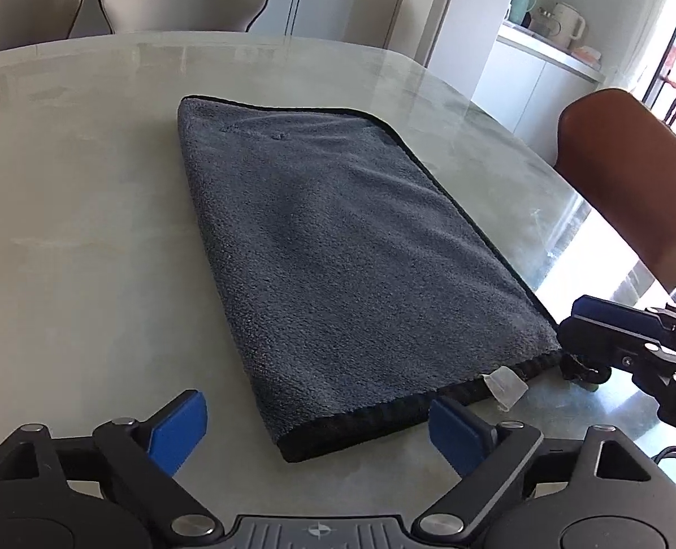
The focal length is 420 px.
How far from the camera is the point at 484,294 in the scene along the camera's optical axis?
0.761 feet

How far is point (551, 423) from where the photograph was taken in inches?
7.65

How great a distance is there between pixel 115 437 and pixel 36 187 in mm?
227

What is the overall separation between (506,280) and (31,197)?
30.6 centimetres

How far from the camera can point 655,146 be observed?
2.140 ft

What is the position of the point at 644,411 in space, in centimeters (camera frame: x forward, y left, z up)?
(21.7, -20.8, -8.7)

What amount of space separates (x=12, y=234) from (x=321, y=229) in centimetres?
18.3

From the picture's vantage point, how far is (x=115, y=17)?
83.8 cm

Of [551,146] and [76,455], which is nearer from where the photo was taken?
[76,455]

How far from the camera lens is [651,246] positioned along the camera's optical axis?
656 mm

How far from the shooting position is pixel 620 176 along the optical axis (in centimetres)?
70.3

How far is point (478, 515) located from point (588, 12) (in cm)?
261.7

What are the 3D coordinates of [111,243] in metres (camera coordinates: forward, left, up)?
(0.206, 0.123, 0.018)

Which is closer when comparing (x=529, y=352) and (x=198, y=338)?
(x=198, y=338)

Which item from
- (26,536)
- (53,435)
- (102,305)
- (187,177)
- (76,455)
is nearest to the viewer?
(26,536)

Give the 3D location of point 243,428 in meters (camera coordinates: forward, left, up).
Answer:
(0.155, 0.037, -0.060)

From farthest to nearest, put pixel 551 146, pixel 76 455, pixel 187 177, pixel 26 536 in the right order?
pixel 551 146
pixel 187 177
pixel 76 455
pixel 26 536

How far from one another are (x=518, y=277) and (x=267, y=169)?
0.591 feet

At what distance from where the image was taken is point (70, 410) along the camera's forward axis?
13.7 cm

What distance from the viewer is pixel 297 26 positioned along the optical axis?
1.266m

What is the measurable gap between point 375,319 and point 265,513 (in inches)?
3.82

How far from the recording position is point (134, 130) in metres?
0.295

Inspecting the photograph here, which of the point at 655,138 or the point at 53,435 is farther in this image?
the point at 655,138
